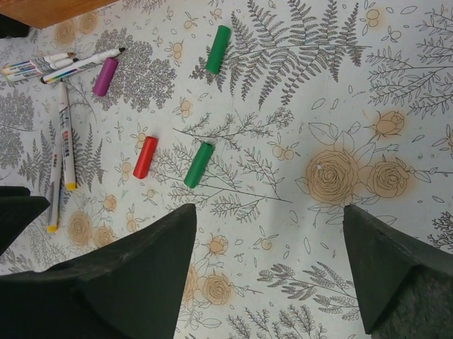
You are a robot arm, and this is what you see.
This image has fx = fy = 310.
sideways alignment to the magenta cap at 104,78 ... Left by 7.0 inches
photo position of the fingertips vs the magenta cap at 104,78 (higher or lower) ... Lower
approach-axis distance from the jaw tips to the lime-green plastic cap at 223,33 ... 7.3 inches
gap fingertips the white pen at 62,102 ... 13.5 inches
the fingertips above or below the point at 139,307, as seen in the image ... Above
